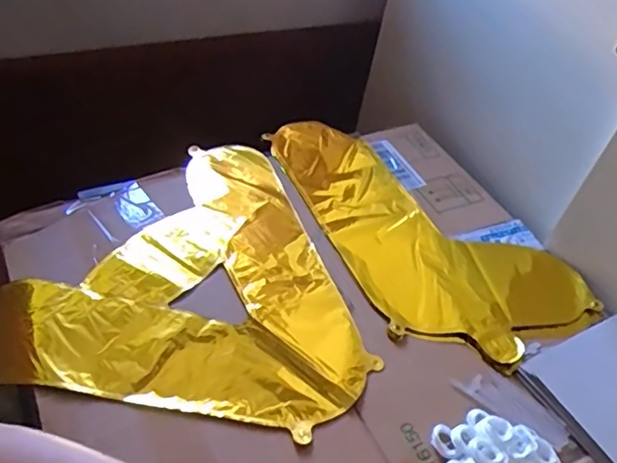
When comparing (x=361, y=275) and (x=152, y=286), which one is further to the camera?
(x=361, y=275)

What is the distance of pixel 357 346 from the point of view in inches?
22.31

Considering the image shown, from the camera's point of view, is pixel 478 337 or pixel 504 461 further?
pixel 478 337

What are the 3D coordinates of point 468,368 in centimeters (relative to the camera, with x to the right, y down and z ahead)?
(15.4, 13.3, 56.8)

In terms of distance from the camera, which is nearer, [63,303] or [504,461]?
[504,461]

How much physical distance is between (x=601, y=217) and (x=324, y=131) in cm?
36.7

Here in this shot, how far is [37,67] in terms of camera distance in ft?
3.10

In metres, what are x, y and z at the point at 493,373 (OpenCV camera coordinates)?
(0.180, 0.139, 0.572)

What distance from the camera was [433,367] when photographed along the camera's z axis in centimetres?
56.4

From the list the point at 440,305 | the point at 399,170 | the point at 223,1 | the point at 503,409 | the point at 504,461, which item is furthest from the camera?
the point at 223,1

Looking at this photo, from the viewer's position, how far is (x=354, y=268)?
0.64m

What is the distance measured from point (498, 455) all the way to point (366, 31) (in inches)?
30.74

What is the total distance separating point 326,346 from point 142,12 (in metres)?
0.77

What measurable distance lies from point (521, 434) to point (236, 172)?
0.44 metres

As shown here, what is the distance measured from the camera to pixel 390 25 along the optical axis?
41.85 inches

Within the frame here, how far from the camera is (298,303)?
593 millimetres

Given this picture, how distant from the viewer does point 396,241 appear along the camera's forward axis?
0.67 metres

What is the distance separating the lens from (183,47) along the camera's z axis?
100.0 centimetres

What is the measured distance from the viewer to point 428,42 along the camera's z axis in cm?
111.8

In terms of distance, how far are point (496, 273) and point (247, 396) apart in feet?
1.06

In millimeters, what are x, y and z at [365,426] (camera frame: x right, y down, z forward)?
(50, 171, 510)

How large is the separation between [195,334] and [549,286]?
1.309 feet

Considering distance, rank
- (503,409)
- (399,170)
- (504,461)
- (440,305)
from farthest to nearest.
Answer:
(399,170), (440,305), (503,409), (504,461)
